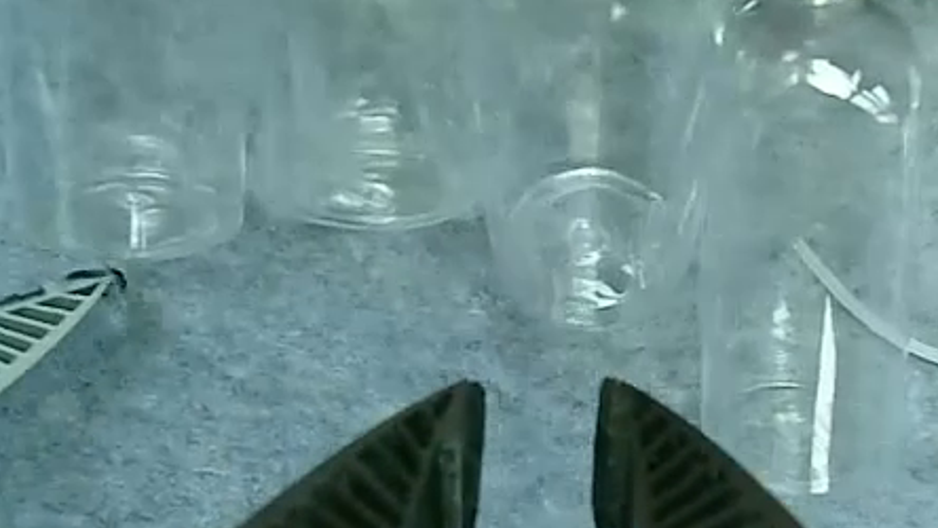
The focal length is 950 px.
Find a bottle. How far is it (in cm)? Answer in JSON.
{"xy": [816, 96], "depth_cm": 19.8}
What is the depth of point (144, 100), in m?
0.202
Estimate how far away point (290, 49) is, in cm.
19.7
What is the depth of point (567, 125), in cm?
20.3
